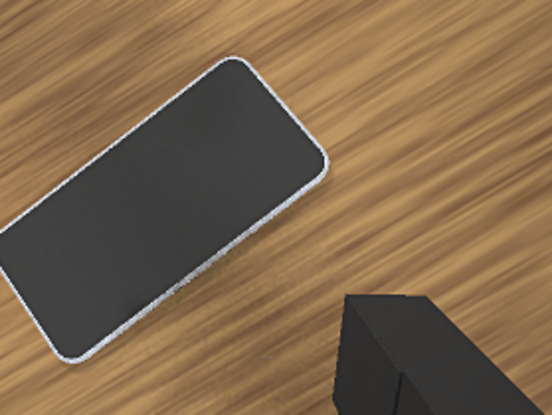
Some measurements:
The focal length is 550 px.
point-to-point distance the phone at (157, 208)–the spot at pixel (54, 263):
5.3 centimetres.
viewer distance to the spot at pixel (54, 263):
23.4 centimetres.
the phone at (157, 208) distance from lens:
24.1 centimetres.
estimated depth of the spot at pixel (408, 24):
27.2 centimetres.
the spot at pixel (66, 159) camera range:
25.1 centimetres.
